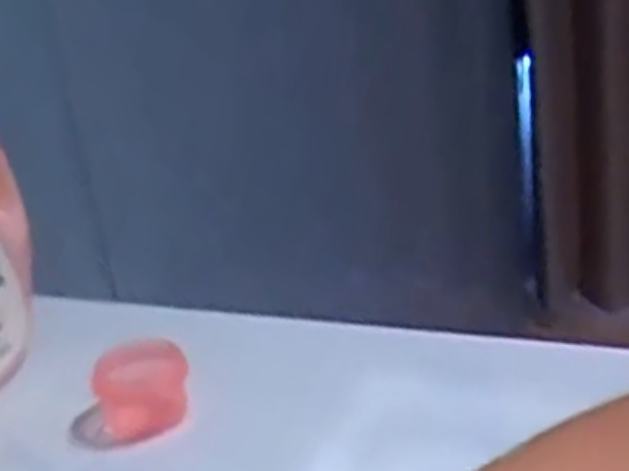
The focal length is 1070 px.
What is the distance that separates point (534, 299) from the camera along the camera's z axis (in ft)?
7.433

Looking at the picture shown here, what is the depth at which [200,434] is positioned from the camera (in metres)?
0.484

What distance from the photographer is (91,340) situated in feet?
1.862

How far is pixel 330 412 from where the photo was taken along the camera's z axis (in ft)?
1.560

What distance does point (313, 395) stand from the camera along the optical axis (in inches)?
19.22

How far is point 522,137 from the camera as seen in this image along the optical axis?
6.414 ft

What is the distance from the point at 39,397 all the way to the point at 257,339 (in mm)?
109

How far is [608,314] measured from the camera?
2227mm

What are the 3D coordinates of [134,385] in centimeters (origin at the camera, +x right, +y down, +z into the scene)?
(-8.1, 6.8, 48.8)

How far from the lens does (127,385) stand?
1.599 ft

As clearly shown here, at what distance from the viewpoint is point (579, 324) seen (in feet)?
7.396

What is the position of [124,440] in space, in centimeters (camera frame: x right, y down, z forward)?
(-8.5, 9.3, 49.0)

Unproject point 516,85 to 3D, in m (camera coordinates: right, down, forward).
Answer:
(0.358, -0.265, 1.860)
